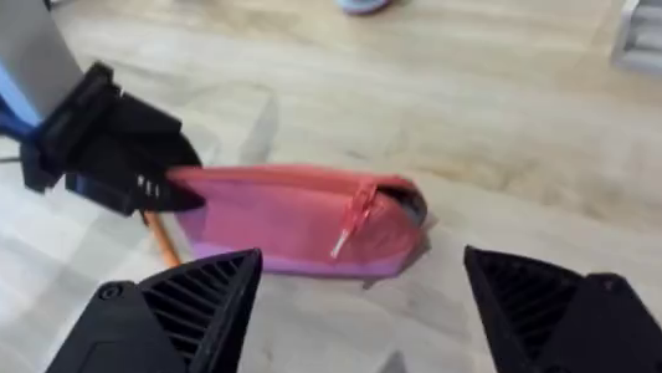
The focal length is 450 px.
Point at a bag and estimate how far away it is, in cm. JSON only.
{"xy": [332, 221], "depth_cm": 34.9}
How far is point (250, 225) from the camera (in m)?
0.385
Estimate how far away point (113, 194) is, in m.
0.351
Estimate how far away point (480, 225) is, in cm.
39.4
